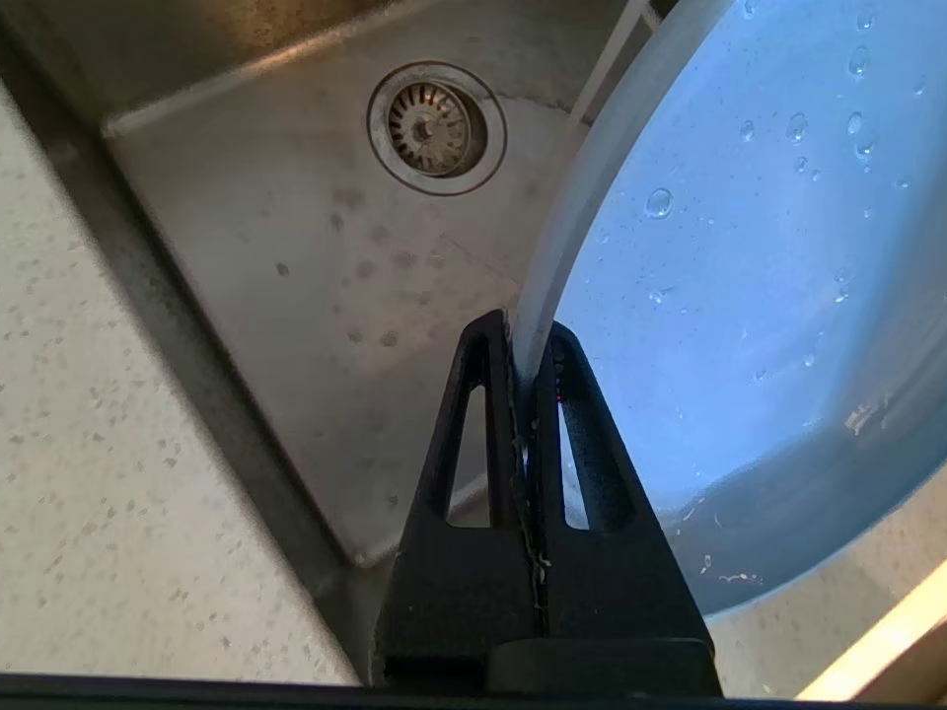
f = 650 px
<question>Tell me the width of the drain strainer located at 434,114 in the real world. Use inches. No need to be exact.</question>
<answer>~5 inches</answer>
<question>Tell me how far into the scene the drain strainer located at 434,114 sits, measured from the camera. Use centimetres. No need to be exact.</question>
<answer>~54 centimetres</answer>
